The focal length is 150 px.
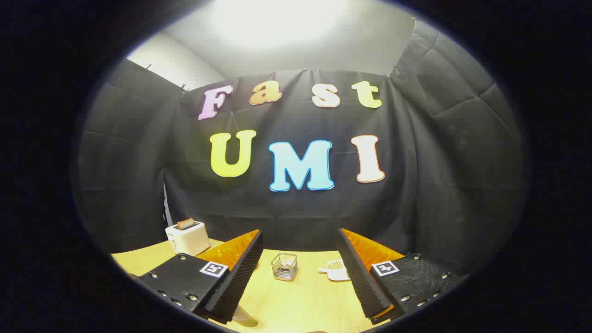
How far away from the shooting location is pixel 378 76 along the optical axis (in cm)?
85.3

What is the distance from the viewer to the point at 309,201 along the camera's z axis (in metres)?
0.755

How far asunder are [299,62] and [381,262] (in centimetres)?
184.4

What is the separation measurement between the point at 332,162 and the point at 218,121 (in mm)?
775

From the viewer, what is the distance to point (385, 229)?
0.686 meters

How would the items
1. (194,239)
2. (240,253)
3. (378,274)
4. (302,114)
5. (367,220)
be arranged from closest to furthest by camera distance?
1. (378,274)
2. (240,253)
3. (194,239)
4. (367,220)
5. (302,114)

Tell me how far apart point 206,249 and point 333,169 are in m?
0.825

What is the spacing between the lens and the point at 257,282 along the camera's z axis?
356 millimetres

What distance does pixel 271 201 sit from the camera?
76.9 centimetres

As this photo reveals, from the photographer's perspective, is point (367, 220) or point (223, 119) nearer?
point (367, 220)

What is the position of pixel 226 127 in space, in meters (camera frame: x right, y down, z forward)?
(-0.439, -0.284, 0.859)

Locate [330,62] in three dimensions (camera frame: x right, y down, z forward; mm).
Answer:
(359, -1304, 1257)

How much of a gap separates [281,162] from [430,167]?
80.3 cm

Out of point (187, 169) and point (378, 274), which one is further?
point (187, 169)

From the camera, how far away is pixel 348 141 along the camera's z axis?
2.590 feet

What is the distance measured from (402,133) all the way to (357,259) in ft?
3.070

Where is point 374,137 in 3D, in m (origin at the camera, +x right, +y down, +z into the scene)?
(0.445, -0.195, 0.770)

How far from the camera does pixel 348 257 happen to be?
0.318 feet

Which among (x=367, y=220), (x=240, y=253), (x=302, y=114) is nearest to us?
(x=240, y=253)

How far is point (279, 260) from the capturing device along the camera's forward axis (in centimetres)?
44.8

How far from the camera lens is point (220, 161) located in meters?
0.823

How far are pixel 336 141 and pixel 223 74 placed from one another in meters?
1.651
